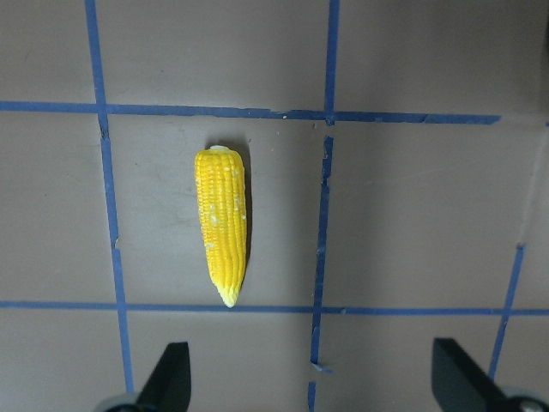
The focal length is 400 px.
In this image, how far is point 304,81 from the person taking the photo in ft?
1.331

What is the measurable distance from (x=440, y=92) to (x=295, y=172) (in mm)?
172

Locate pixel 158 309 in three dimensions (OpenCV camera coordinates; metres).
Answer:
(-0.149, 0.129, 0.492)

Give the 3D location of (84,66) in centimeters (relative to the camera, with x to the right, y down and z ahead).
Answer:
(-19.3, -13.8, 39.5)

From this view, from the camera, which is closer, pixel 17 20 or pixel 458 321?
pixel 17 20

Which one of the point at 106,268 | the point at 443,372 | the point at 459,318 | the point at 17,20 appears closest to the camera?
the point at 443,372

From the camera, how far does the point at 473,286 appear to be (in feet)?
1.611

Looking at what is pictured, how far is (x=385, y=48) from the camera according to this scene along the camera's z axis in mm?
397

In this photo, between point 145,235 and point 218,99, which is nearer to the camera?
point 218,99

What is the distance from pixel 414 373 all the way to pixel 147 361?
0.356m

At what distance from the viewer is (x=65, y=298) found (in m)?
0.483

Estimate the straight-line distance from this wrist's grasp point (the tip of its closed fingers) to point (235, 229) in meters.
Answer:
0.275

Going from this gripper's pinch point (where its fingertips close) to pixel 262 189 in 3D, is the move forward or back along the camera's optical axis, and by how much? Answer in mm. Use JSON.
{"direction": "forward", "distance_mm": 283}

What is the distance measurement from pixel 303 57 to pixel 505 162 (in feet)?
0.826

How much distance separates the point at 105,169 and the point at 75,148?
37 millimetres

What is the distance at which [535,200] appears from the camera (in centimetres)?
45.5

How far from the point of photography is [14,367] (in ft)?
1.695

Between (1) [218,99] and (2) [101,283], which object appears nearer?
(1) [218,99]

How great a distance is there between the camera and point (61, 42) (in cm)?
38.7

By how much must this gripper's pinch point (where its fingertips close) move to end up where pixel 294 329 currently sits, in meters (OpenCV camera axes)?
(0.009, 0.100, 0.346)

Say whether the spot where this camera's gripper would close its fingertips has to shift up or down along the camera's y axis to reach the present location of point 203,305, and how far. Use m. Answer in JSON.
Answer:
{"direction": "down", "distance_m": 0.065}

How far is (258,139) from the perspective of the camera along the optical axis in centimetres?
42.5

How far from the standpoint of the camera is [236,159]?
40.8 centimetres

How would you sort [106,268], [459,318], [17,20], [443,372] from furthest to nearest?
1. [459,318]
2. [106,268]
3. [17,20]
4. [443,372]

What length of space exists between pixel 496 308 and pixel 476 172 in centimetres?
18.6

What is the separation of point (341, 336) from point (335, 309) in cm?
4.3

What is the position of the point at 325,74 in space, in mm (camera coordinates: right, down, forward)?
(48, -133, 403)
